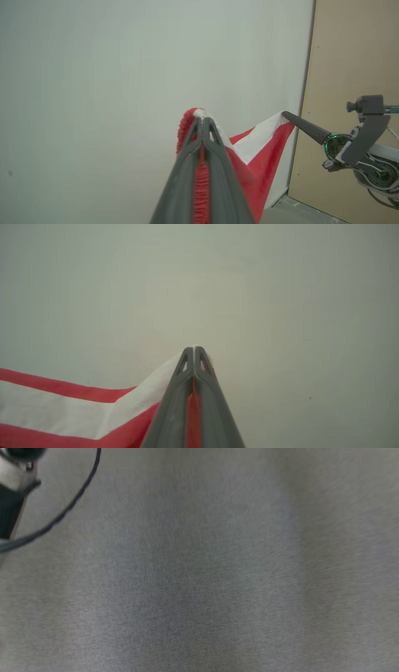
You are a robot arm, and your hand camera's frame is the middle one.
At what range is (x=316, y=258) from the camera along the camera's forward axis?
284 millimetres

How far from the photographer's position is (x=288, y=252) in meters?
0.29

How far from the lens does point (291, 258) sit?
294 millimetres

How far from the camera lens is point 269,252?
0.993 ft

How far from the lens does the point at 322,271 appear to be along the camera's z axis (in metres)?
0.28

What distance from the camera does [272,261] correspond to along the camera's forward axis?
11.90 inches

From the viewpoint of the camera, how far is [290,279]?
0.970 feet

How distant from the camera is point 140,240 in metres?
0.34

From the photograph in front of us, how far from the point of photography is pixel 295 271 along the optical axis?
293 millimetres
